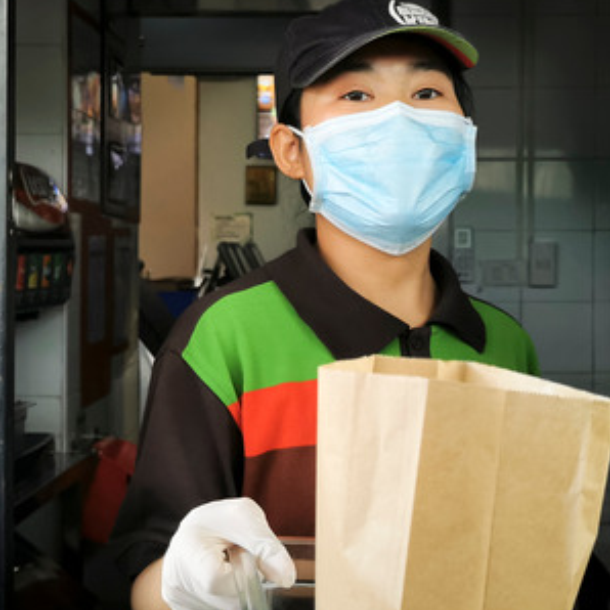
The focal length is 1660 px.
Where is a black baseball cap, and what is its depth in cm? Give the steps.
Position in the image: (346, 37)
Opposite edges: (275, 72), (432, 13)
Apparent size = √((432 − 275)² + (72 − 13)²) = 168 px
Physical size ≈ 16.0 cm
Distance from the camera = focal length × physical size ÷ apparent size = 1660 × 16.0 ÷ 168 = 158.1 cm
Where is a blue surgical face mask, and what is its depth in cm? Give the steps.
Position in the image: (389, 172)
Opposite edges: (303, 183), (473, 158)
Apparent size = √((473 − 303)² + (183 − 158)²) = 172 px
Physical size ≈ 16.3 cm
Distance from the camera = focal length × physical size ÷ apparent size = 1660 × 16.3 ÷ 172 = 157.3 cm
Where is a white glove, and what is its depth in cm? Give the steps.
Position in the image: (211, 559)
Opposite edges: (170, 606), (263, 516)
Apparent size = √((263 − 170)² + (606 − 516)²) = 129 px
Physical size ≈ 9.2 cm
Distance from the camera = focal length × physical size ÷ apparent size = 1660 × 9.2 ÷ 129 = 118.4 cm
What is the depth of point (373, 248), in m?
1.65
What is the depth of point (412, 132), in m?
1.56
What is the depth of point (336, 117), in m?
1.58
